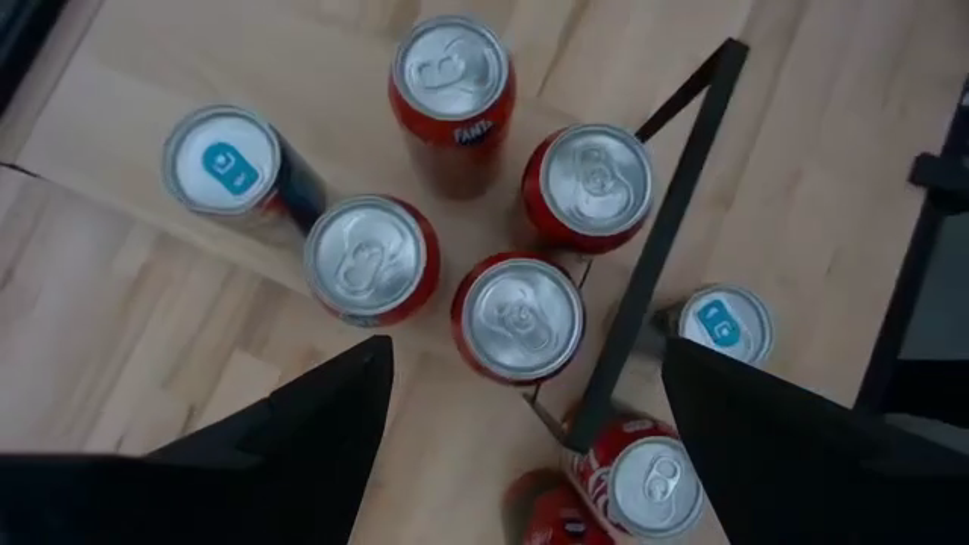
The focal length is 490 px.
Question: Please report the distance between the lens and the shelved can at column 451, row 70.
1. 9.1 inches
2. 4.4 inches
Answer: 1

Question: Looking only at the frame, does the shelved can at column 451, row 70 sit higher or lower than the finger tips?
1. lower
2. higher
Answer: 2

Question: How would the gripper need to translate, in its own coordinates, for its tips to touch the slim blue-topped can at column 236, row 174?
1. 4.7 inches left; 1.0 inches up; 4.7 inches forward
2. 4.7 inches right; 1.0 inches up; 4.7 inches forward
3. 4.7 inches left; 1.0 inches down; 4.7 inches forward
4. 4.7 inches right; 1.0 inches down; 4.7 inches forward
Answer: 1

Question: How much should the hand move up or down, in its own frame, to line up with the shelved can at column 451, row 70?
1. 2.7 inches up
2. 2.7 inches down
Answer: 1

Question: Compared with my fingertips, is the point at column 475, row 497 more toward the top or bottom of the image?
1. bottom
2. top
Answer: 1

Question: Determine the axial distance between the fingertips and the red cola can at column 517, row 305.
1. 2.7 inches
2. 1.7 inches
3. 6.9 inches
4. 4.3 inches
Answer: 4

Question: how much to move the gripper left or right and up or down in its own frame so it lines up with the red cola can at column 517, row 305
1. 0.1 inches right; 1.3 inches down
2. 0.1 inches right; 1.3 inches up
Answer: 1

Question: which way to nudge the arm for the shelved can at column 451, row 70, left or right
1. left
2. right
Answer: 1

